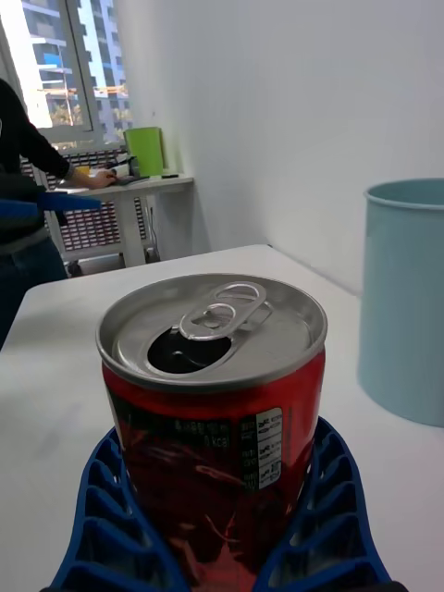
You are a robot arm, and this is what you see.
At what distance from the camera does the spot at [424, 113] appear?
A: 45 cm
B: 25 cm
A: 45 cm
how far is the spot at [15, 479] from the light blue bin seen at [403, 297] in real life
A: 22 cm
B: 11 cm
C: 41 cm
C: 41 cm
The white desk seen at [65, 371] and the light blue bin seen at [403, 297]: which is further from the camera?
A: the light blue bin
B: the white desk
B: the white desk
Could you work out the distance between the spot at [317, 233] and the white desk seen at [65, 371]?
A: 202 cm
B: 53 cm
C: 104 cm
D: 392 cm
B: 53 cm
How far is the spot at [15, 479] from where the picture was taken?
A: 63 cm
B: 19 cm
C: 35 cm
C: 35 cm
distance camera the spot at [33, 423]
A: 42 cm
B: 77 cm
A: 42 cm
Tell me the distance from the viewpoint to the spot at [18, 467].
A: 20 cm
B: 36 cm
B: 36 cm
